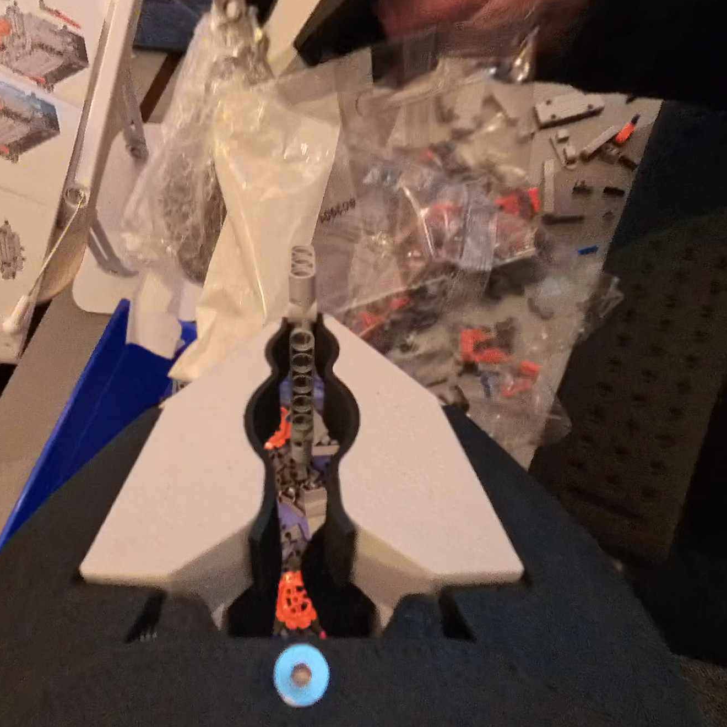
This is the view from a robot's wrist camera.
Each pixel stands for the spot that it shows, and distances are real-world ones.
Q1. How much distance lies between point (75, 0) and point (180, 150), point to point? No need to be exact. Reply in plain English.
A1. ~21 cm

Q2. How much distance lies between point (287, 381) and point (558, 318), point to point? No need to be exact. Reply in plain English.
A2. ~33 cm

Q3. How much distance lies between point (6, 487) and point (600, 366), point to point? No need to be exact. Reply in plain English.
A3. ~55 cm

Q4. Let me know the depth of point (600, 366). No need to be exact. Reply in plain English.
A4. It's roughly 38 cm from the lens.

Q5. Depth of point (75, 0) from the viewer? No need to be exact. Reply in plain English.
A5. It's about 28 cm away.

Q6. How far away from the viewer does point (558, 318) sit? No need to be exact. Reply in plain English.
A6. Roughly 41 cm from the viewpoint.

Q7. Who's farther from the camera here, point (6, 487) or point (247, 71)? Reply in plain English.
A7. It would be point (6, 487).

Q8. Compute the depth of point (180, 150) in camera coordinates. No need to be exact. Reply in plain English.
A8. Somewhere near 18 cm.

